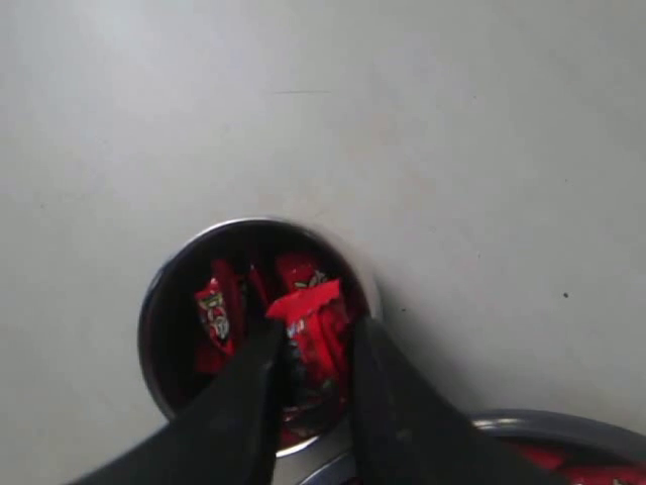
the surface at (635, 416) to the surface at (110, 389) straight line ... 21.8 centimeters
the surface at (538, 321) to the surface at (442, 462) depth separation ... 14.4 centimeters
the surface at (110, 389) camera distance ... 22.1 centimeters
distance from camera to the surface at (106, 379) ... 22.2 centimeters
additional distance the surface at (635, 416) beyond the surface at (353, 348) ... 9.8 centimeters
